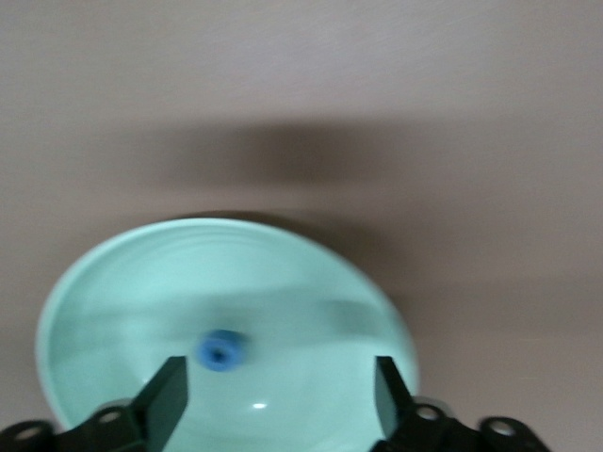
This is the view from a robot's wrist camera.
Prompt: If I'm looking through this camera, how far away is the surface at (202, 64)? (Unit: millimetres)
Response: 161 millimeters

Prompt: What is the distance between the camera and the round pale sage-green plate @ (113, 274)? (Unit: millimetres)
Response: 182 millimeters

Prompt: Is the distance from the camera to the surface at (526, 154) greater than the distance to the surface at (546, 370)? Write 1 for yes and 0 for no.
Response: 0

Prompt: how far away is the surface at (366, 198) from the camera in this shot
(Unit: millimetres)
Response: 181 millimeters

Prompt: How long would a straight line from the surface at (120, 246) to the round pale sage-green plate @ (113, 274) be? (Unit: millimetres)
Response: 24 millimeters

